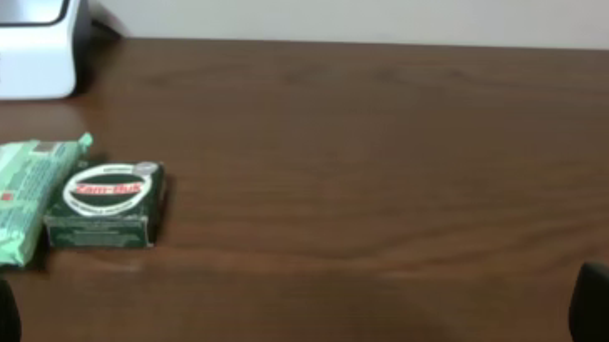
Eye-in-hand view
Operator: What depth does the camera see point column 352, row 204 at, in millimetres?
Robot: The camera is 376 millimetres from point column 352, row 204.
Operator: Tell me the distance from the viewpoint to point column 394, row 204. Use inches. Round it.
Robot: It's roughly 15 inches from the lens.
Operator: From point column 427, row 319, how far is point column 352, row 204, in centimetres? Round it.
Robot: The distance is about 10 centimetres.
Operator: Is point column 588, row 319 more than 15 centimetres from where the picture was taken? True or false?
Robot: False
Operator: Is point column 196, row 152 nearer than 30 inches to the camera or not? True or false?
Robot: True
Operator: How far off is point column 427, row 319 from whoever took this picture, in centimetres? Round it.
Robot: 30 centimetres.
